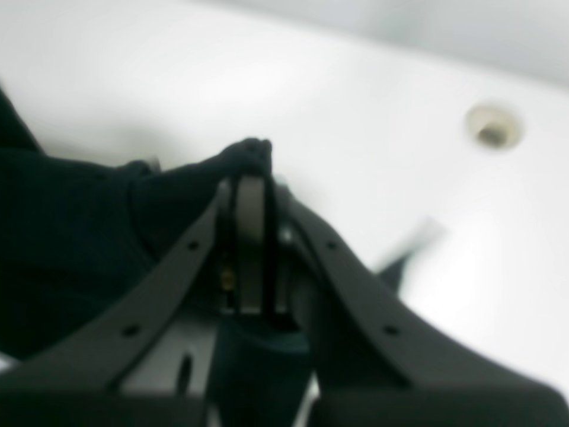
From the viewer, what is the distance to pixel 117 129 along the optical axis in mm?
380

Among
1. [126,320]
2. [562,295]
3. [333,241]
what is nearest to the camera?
[126,320]

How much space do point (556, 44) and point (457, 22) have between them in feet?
0.369

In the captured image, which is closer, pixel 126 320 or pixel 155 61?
pixel 126 320

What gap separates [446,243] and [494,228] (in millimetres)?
52

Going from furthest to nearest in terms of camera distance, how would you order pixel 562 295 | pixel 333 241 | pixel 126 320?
pixel 562 295, pixel 333 241, pixel 126 320

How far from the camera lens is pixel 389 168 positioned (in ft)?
1.183

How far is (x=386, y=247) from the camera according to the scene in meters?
0.336

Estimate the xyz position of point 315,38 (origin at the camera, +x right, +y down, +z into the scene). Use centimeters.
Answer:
(3.8, -22.1, 41.3)

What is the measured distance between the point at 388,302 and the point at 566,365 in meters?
0.352

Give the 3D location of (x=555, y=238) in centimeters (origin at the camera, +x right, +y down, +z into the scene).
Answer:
(26.8, 2.5, 33.7)

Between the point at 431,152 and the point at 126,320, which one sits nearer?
the point at 126,320

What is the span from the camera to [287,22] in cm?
42.1

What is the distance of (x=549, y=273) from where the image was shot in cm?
32.7

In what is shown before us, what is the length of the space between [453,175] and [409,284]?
12.9 centimetres

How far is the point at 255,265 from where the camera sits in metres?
0.097

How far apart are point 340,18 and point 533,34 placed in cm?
22.5

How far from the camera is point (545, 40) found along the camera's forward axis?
1.294 feet

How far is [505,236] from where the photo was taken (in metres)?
0.338

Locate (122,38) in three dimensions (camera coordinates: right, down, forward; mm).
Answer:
(-217, -233, 420)

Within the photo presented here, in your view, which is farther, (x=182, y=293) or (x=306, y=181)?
(x=306, y=181)

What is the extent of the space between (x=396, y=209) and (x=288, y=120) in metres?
0.156

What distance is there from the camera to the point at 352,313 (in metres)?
0.063
